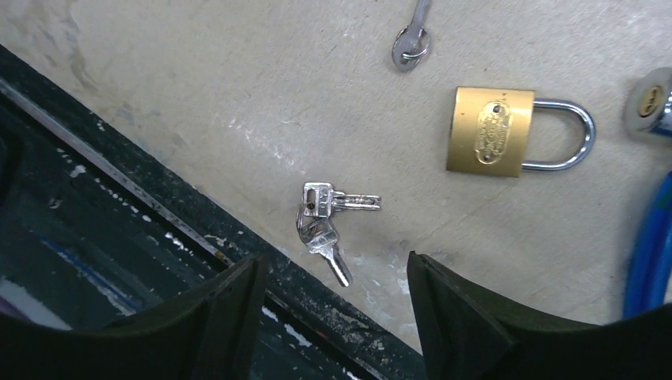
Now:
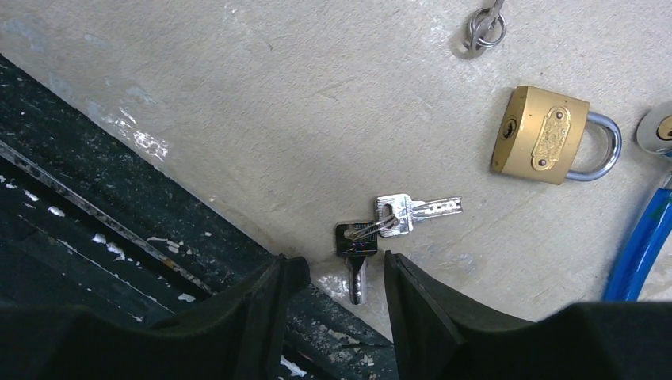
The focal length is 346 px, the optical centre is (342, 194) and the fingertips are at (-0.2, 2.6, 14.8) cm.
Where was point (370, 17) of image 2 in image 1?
[314, 57]
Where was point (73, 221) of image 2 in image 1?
[155, 224]
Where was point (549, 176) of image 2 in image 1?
[500, 169]
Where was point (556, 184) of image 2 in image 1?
[516, 177]
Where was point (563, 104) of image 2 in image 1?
[501, 98]
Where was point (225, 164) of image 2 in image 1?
[232, 180]
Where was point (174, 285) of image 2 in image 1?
[215, 268]
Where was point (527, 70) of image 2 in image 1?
[468, 70]
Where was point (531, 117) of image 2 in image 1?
[463, 115]
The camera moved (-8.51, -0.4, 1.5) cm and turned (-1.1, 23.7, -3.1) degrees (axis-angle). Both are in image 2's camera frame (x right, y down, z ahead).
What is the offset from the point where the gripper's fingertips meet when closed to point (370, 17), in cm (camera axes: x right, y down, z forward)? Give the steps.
Match in image 1: (314, 57)
Lens distortion: small
Without the rotation = (314, 57) rotated by (1.1, -23.7, 3.1) degrees = (164, 25)
Parallax in x = 164 - 370 = -206 px
Pixels from centre = 164 - 342 = -178 px
Depth = (focal length * move right - pixels from centre * move ahead) / parallax = (346 * (-8.51) - (-178) * 1.5) / (-206) = (-2944.46 - (-267)) / (-206) = -2677.46 / (-206) = 13.0 cm
Right of the camera ≈ 1.1 cm
Down from the camera ≈ -6.8 cm
From the fingertips = (right, down, depth) - fingertips = (1.1, -6.8, 13.0) - (-0.2, 2.6, 14.8) = (1.3, -9.4, -1.8) cm
If I closed now, would that point be between the fingertips? no
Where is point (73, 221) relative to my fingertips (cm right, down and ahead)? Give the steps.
Match in image 1: (155, 224)
Lens distortion: small
Without the rotation = (155, 224) rotated by (1.1, -23.7, 3.1) degrees = (-104, 209)
Parallax in x = -104 - 73 = -177 px
Pixels from centre = -104 - 342 = -446 px
Depth = (focal length * move right - pixels from centre * move ahead) / parallax = (346 * (-8.51) - (-446) * 1.5) / (-177) = (-2944.46 - (-669)) / (-177) = -2275.46 / (-177) = 12.9 cm
Right of the camera = (x - centre x) * depth / focal length = (73 - 342) * 12.9 / 346 = -10.0 cm
Down from the camera = (y - centre y) * depth / focal length = (221 - 194) * 12.9 / 346 = 1.0 cm
From the fingertips = (right, down, depth) - fingertips = (-10.0, 1.0, 12.9) - (-0.2, 2.6, 14.8) = (-9.8, -1.6, -1.9) cm
If I closed now, would that point be between the fingertips? no
